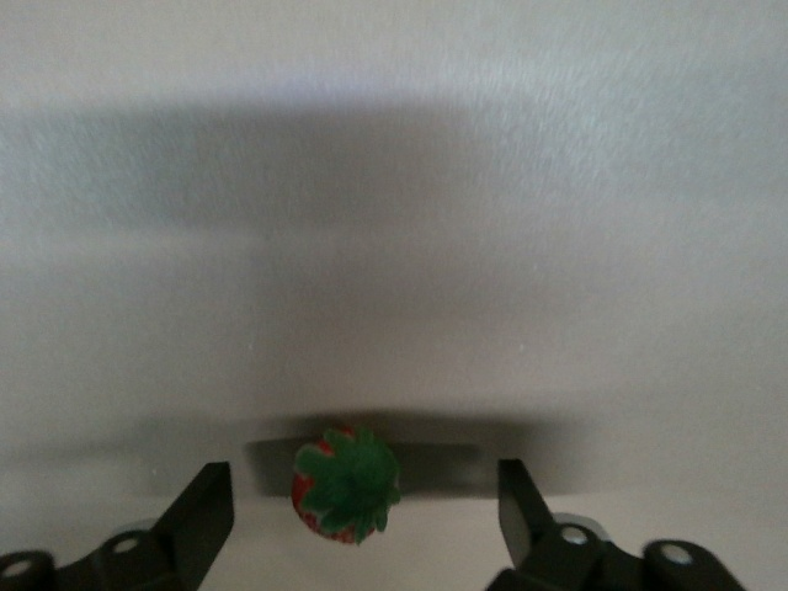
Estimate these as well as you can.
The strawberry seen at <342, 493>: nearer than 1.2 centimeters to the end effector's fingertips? no
